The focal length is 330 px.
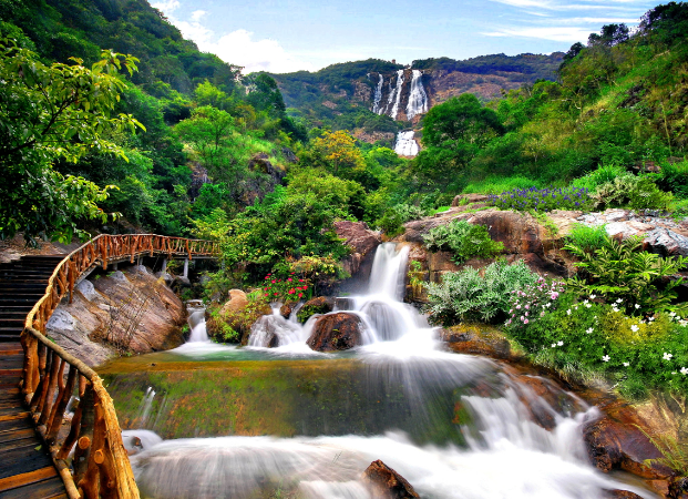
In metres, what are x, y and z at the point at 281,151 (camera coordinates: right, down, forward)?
(-6.42, -10.15, 34.09)

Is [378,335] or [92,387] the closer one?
[92,387]

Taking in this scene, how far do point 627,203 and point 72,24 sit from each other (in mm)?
36418

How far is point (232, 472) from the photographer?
466 cm

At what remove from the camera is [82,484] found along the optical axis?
262cm

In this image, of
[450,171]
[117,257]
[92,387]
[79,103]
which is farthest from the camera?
[450,171]

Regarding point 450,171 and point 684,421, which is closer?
point 684,421

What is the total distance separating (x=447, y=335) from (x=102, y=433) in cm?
800

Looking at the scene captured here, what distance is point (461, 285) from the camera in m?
9.62

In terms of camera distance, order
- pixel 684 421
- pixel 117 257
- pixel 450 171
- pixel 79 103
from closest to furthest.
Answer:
pixel 79 103
pixel 684 421
pixel 117 257
pixel 450 171

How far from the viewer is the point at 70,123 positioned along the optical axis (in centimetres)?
384

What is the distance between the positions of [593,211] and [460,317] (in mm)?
7292

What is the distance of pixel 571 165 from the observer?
16.0 metres

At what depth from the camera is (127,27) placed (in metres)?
35.3

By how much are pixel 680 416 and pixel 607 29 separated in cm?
4215

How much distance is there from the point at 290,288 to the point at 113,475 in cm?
939

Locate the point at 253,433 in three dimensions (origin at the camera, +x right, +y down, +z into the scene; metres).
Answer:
(-1.53, 3.09, 5.55)

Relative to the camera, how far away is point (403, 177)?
25781 millimetres

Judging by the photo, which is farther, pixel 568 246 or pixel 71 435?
pixel 568 246

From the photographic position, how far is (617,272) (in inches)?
306

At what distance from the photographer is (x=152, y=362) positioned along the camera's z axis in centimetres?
813

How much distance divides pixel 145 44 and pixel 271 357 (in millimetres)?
42613

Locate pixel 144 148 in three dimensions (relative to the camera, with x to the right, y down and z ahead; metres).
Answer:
(-12.64, -6.43, 20.88)
